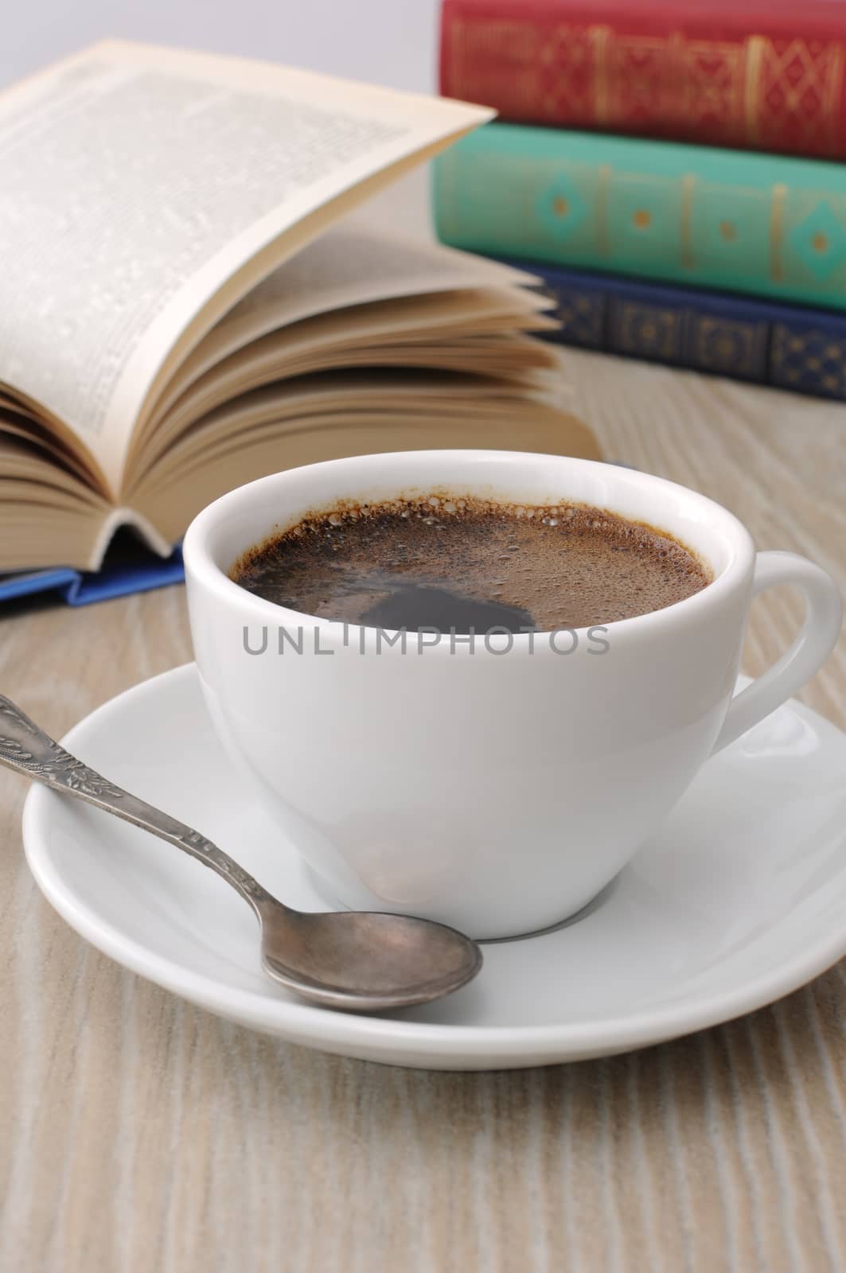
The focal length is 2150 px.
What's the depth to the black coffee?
Around 0.381 m.
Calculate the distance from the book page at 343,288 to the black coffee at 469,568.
~0.188 m
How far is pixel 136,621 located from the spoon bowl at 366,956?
The distance is about 0.194 m.
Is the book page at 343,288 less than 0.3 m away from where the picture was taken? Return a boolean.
false
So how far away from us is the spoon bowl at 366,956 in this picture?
Roughly 0.337 m.
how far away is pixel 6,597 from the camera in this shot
Estimated at 0.511 m.
